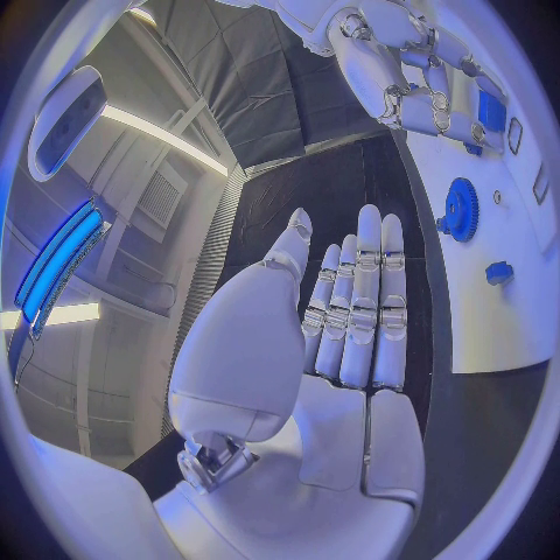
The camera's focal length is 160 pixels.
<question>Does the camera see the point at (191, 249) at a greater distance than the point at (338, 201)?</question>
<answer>yes</answer>
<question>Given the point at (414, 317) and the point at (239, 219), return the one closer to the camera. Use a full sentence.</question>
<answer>Comparing the point at (414, 317) with the point at (239, 219), the nearer to the camera is the point at (414, 317).</answer>
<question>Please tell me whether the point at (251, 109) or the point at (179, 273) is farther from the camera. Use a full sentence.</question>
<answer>Ranking the point at (251, 109) and the point at (179, 273) by depth, the farther comes out as the point at (179, 273).</answer>
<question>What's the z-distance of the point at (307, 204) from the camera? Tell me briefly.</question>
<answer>From the lens, the point at (307, 204) is about 94.6cm away.</answer>
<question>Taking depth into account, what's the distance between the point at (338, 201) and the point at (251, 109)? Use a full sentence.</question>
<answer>distance from the point at (338, 201) to the point at (251, 109) is roughly 86.7cm</answer>
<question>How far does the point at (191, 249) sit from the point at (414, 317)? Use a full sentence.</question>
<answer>The distance from the point at (414, 317) to the point at (191, 249) is 222.1cm.</answer>
